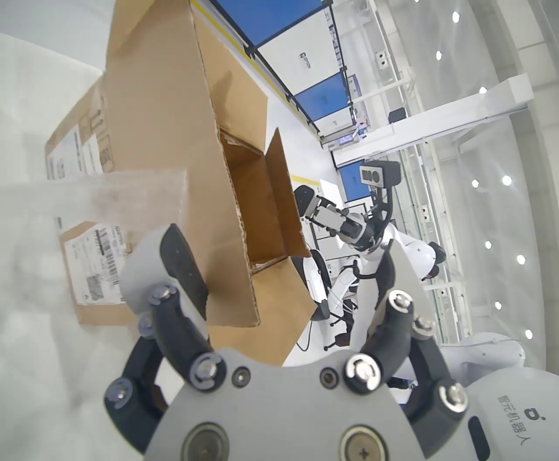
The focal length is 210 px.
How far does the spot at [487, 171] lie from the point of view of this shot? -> About 499.2 centimeters from the camera.
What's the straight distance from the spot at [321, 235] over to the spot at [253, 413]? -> approx 322.3 centimeters
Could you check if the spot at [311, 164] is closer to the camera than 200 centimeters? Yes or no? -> no
